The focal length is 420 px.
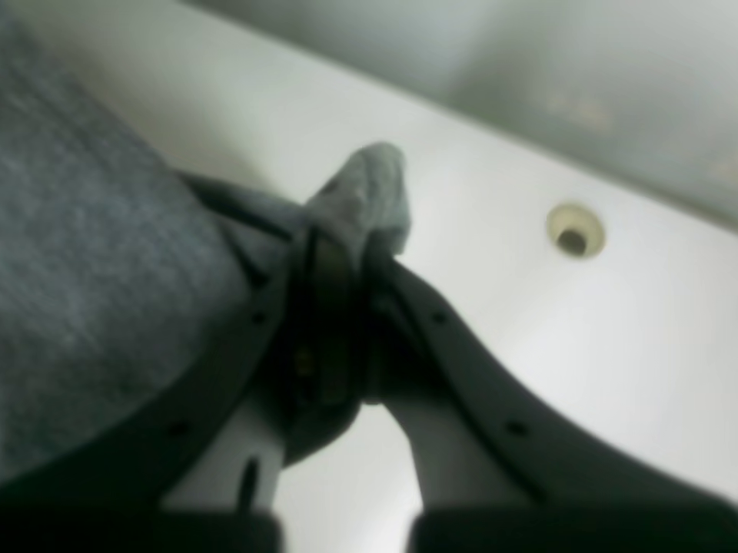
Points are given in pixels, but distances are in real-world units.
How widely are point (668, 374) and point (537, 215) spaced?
0.212 m

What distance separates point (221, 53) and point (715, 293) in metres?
0.638

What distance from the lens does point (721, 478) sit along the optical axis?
0.419 m

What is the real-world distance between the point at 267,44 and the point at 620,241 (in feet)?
1.581

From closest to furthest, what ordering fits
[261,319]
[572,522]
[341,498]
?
1. [572,522]
2. [261,319]
3. [341,498]

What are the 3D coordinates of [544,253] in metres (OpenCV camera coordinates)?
(0.193, -0.025, 0.475)

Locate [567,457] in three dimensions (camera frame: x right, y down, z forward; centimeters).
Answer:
(2.5, 2.3, 5.4)

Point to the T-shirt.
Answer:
(11, 269)

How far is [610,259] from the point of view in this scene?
48.4cm

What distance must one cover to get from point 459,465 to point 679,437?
0.482 metres

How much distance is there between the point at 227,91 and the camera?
48.7 centimetres

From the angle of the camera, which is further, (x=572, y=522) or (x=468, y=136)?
(x=468, y=136)

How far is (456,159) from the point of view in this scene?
19.71 inches

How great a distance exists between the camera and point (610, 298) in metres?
0.469

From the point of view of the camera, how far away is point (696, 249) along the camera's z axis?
1.653 ft

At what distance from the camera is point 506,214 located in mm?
485

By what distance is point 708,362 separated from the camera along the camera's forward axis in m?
0.458

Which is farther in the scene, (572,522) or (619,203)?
(619,203)
